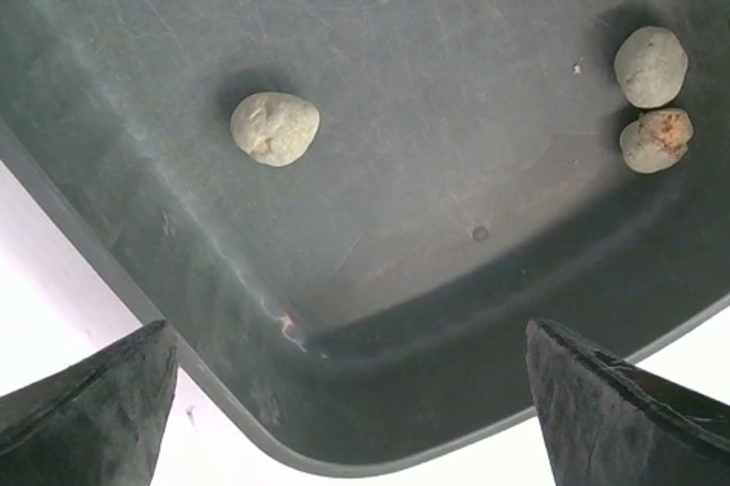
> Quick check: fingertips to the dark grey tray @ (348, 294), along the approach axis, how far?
Roughly 9.0 cm.
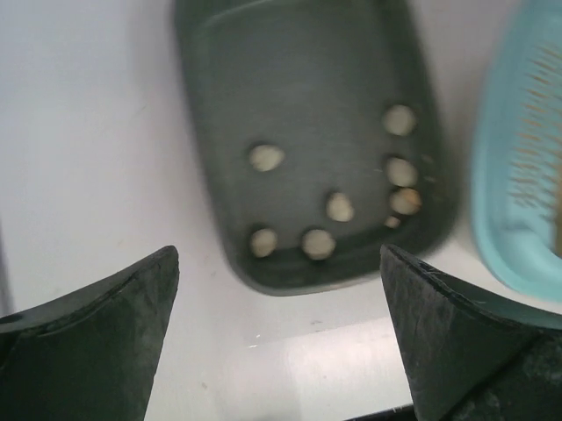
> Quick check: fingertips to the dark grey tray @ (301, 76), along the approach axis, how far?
Roughly 30.6 cm.
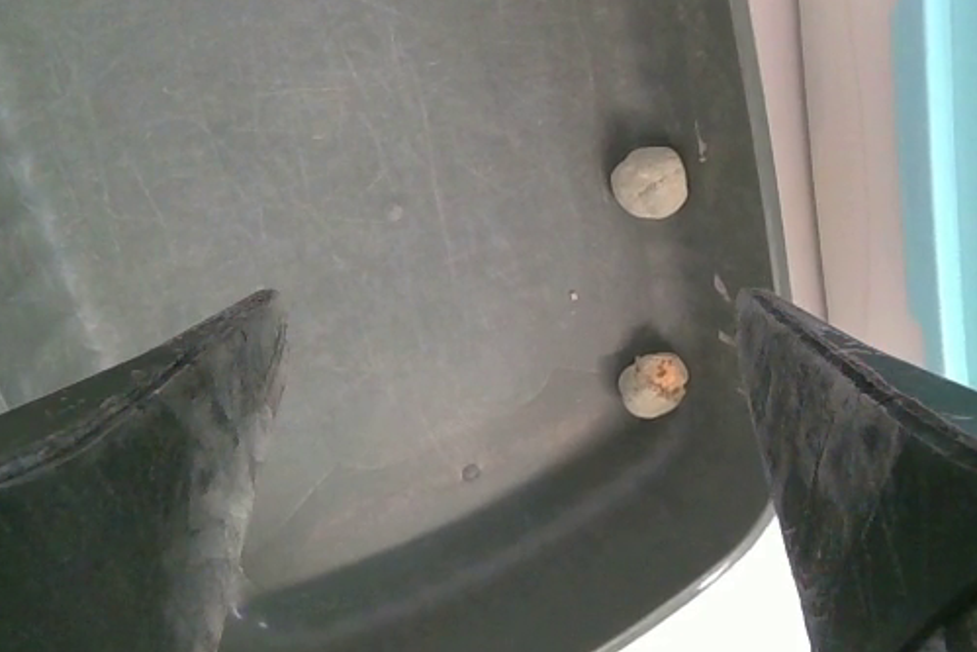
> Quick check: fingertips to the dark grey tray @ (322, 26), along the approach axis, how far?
Roughly 14.2 cm.
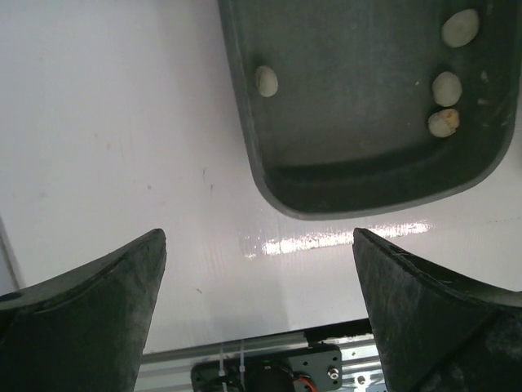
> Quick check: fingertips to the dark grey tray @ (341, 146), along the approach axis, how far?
Roughly 18.4 cm.
